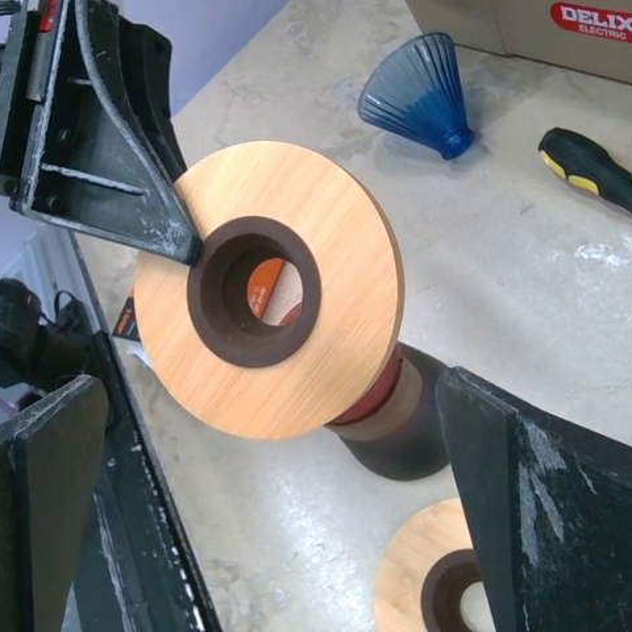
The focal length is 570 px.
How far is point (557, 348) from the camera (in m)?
0.37
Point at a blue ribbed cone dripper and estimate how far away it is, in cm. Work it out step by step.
Position in the image: (412, 99)
Edge pixels: (360, 114), (461, 91)
Span in the image = √((461 − 360)² + (114 − 91)²) = 104 px
Real span ≈ 8.3 cm
Distance = focal length × real span ÷ span in the image = 570 × 8.3 ÷ 104 = 45.5 cm
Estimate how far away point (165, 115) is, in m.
0.28
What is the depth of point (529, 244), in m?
0.41
